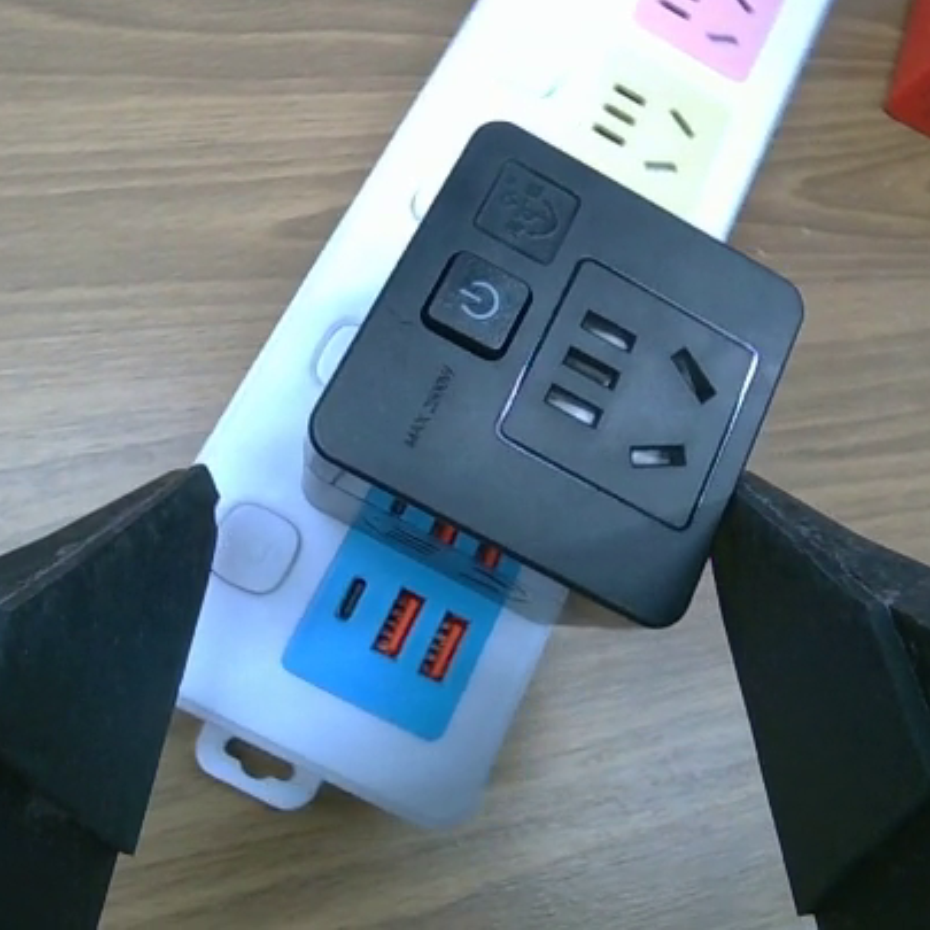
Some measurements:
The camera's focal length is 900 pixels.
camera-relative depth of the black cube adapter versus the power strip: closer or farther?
Closer.

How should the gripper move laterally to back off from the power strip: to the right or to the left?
Left.

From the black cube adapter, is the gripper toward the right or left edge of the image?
Left.

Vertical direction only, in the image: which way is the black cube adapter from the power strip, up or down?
Down.

